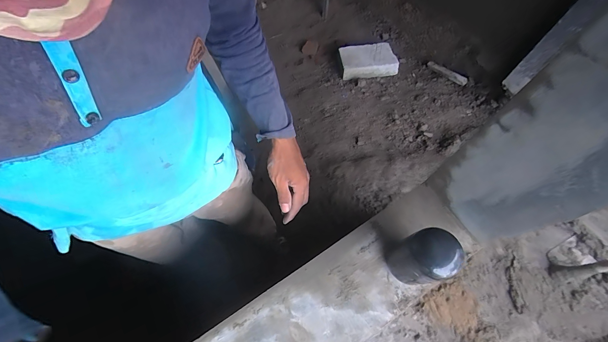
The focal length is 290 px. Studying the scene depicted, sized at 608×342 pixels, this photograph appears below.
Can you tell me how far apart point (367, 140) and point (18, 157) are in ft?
4.65

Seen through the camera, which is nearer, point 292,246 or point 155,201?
point 155,201

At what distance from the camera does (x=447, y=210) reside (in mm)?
510

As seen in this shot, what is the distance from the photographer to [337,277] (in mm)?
463

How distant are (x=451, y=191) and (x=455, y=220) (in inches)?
2.52

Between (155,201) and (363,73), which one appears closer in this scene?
(155,201)

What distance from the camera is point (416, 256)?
376mm

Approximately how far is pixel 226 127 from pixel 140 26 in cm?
28.1

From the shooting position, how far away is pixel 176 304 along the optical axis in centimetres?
78.7

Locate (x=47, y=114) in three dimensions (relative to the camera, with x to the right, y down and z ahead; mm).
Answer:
(-189, -41, 211)

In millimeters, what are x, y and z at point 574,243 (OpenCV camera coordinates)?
(1193, 320, 1281)

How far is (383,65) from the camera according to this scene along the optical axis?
65.75 inches

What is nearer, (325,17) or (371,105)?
(371,105)

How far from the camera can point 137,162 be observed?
1.053ft

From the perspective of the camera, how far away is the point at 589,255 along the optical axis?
1245mm

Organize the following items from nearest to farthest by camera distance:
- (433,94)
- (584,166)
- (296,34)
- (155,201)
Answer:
(584,166)
(155,201)
(433,94)
(296,34)

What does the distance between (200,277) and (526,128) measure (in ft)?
2.79

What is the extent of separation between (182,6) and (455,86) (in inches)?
65.20

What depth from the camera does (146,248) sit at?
621 millimetres

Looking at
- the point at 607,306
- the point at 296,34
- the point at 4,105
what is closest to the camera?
the point at 4,105

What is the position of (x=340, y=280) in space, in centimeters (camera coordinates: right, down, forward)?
(5.8, 17.5, 46.1)

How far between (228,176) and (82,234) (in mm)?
247

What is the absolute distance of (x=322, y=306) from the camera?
0.45m
